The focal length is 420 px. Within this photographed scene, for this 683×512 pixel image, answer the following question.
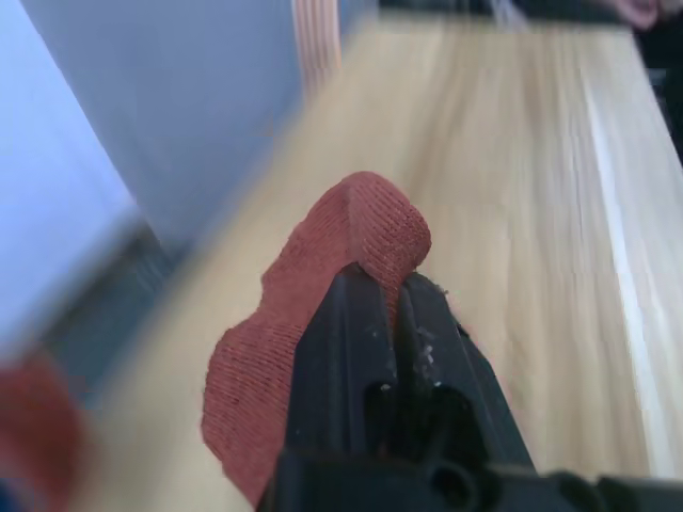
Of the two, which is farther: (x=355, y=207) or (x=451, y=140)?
(x=451, y=140)

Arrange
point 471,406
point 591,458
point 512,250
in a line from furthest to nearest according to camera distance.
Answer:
point 512,250, point 591,458, point 471,406

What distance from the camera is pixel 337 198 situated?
0.360 ft

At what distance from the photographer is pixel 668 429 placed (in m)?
0.195

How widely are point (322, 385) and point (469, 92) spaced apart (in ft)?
1.349

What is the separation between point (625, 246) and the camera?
26.1cm

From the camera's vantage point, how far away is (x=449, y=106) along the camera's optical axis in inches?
15.70

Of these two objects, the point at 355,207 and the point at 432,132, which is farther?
the point at 432,132

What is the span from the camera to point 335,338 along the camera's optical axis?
6.9cm

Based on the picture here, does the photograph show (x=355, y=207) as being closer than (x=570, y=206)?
Yes

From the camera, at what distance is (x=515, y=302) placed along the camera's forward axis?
0.817 ft

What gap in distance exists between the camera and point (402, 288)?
82mm

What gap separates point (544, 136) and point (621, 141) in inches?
2.22

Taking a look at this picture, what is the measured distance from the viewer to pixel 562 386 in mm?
215

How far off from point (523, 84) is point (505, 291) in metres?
0.255

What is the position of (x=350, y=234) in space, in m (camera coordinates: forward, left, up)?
(0.095, -0.002, 0.005)

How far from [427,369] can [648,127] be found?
1.238 ft

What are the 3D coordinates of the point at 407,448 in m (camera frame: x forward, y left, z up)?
(0.063, -0.010, -0.029)

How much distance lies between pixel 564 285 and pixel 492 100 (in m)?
0.218

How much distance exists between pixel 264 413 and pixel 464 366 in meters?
0.048

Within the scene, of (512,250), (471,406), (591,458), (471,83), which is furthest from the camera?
(471,83)

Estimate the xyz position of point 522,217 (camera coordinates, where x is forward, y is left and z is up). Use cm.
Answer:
(29.1, -12.7, 2.6)

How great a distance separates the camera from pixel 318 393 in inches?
2.49
